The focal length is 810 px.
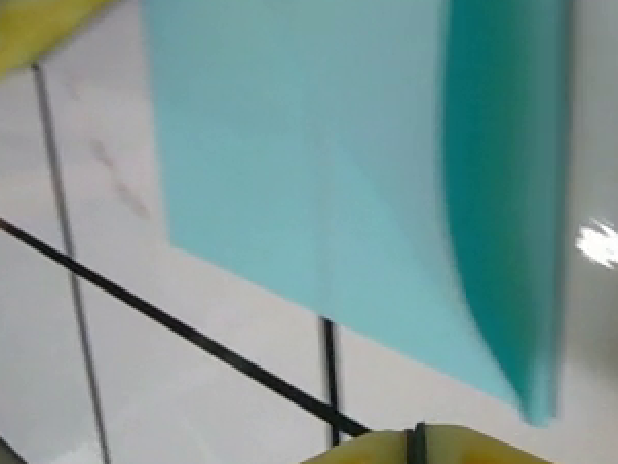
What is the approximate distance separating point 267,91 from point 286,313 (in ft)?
0.137

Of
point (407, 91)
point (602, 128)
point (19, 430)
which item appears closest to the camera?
point (602, 128)

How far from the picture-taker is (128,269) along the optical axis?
197 millimetres

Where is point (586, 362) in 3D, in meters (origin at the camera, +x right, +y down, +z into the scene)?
(0.036, 0.017, 0.105)

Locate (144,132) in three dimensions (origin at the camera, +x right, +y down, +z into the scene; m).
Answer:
(-0.034, -0.021, 0.172)

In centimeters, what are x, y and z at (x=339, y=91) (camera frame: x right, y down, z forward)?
(0.5, -2.2, 12.3)

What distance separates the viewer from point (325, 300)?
0.142 metres

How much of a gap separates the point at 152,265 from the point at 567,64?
118mm

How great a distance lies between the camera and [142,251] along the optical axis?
7.43 inches

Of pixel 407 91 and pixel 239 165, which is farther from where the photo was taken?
pixel 239 165

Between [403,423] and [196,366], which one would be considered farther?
[196,366]

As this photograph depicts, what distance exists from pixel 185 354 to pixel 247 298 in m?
0.034

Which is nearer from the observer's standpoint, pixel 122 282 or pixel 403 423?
pixel 403 423

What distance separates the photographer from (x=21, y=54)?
134 mm

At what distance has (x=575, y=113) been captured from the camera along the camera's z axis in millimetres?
94

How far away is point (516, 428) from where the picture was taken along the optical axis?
11.8 cm

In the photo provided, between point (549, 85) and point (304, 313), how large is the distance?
0.226ft

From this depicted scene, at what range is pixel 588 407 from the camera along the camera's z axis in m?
0.107

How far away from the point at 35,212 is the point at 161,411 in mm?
66

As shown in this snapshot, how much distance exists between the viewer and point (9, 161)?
0.763 ft

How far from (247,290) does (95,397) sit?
9.6 cm

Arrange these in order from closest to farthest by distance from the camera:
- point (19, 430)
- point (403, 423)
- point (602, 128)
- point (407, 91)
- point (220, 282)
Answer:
point (602, 128) → point (407, 91) → point (403, 423) → point (220, 282) → point (19, 430)

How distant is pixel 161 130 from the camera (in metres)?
0.166
